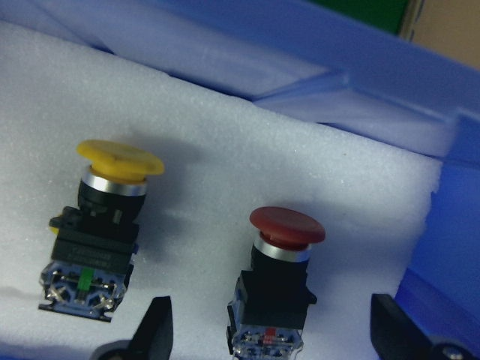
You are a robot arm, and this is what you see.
**Question:** If y increases upward from the bottom of the image, is the y of the red-capped button @ (287, 229) minus the y of the yellow-capped button @ (117, 161) positive or negative?
**Answer:** negative

**Question:** Scanning upward from the bottom edge of the image, which of the red-capped button @ (287, 229) or the yellow-capped button @ (117, 161) do you hit last?
**Answer:** the yellow-capped button

**Question:** Suppose the red-capped button @ (287, 229) stays put and the yellow-capped button @ (117, 161) is blown toward it. Would the yellow-capped button @ (117, 161) drift to the right in the photo?
**Answer:** yes

**Question:** If you cut the photo vertically between the yellow-capped button @ (117, 161) and the red-capped button @ (287, 229), would the red-capped button @ (287, 229) be on the right-hand piece?
**Answer:** yes

